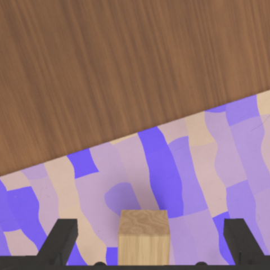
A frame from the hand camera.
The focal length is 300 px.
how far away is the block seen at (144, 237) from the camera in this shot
17.1 cm
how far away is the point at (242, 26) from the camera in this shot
17.1 cm
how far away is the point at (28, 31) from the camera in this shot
17.6 cm
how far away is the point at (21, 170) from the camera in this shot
19.6 cm
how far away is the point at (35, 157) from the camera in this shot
19.5 cm
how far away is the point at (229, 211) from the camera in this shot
19.9 cm
